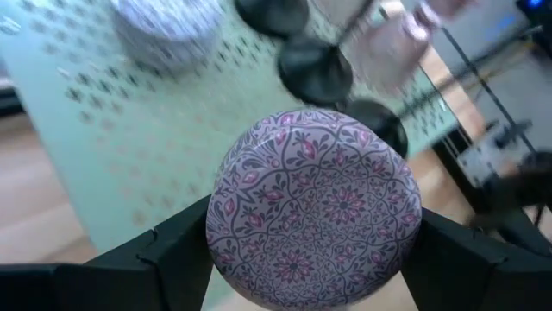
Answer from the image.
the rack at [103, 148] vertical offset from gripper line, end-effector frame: Up 7 mm.
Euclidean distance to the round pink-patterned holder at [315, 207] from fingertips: 31 mm.
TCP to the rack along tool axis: 52 mm.
